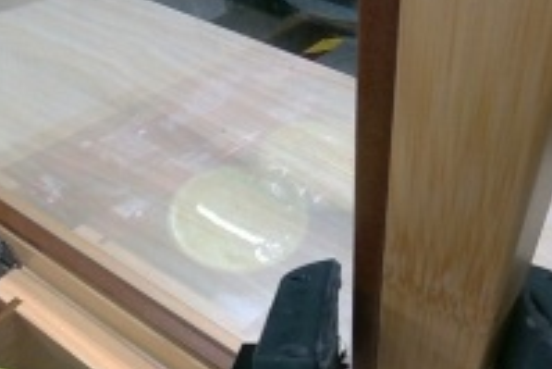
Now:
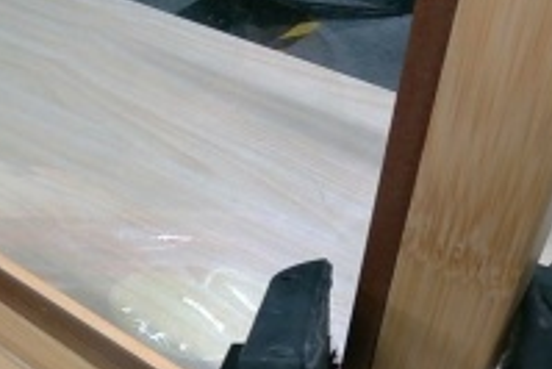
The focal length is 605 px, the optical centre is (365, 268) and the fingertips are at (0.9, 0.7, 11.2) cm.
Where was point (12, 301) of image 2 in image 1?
[76, 270]
